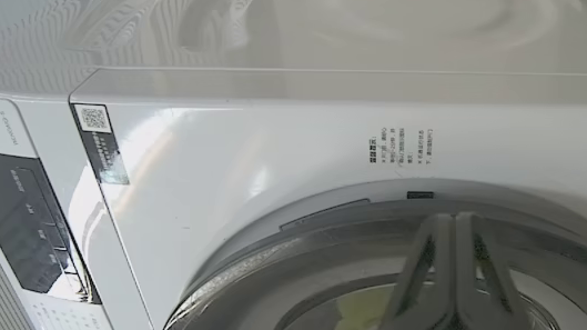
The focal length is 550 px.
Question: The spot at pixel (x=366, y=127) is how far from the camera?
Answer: 35.9 cm.

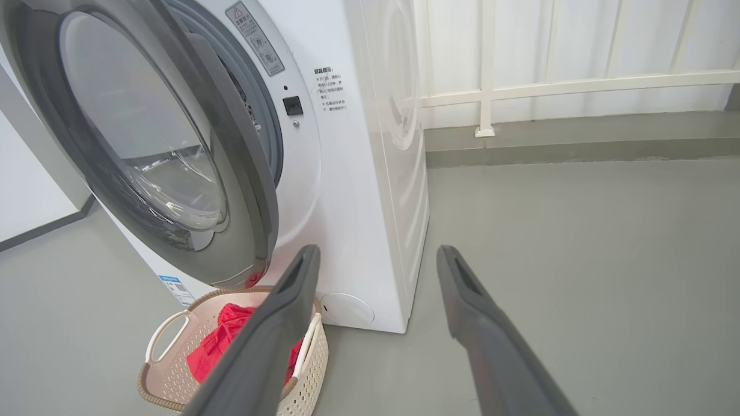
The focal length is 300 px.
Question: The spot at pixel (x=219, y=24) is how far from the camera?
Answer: 31.1 cm.

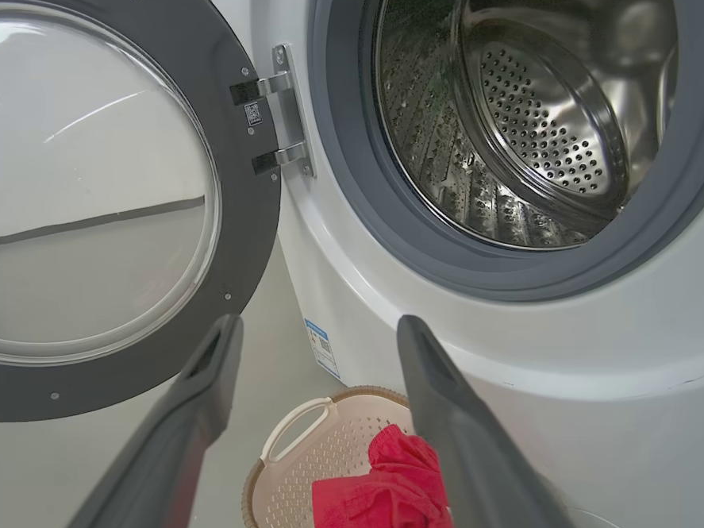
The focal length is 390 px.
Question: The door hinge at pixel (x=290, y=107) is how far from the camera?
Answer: 38.6 cm.

